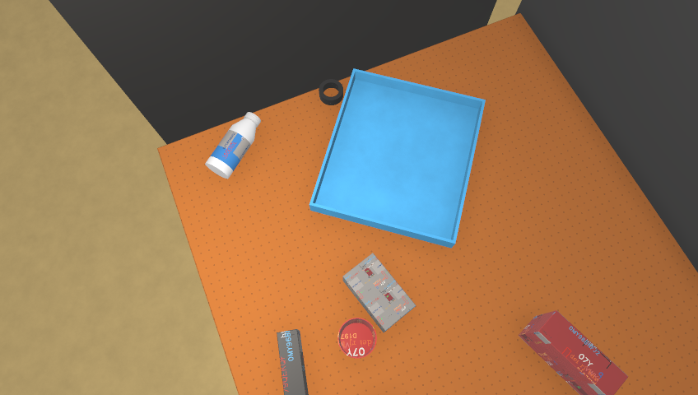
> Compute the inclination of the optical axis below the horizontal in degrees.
70
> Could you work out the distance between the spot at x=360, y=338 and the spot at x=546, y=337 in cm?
28.4
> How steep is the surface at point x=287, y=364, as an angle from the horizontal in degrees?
0
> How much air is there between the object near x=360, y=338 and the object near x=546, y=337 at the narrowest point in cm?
23.6
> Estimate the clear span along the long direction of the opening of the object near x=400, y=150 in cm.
27.9
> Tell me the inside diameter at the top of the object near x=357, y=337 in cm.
5.7
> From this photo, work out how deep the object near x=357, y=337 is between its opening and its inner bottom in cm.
5.2
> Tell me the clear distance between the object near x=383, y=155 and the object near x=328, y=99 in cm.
0.8
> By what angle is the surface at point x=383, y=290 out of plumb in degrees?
90
